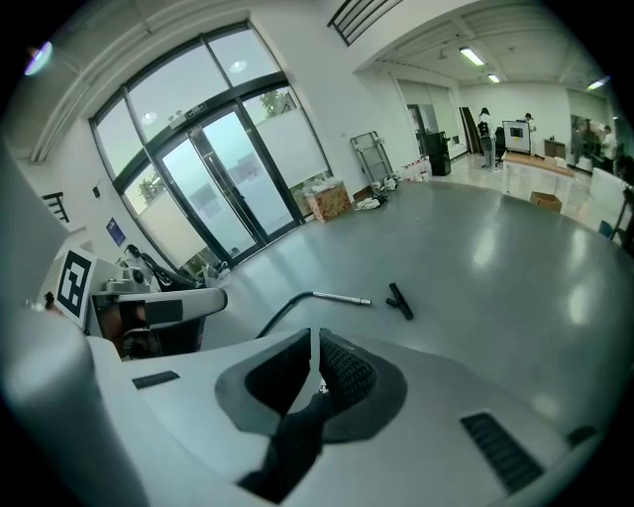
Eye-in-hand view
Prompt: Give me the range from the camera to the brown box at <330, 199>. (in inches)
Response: 90.6 inches

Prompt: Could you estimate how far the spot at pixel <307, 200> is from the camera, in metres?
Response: 2.558 metres

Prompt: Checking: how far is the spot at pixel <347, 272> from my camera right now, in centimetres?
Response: 130.1 centimetres

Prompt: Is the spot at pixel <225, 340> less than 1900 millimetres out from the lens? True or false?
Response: true

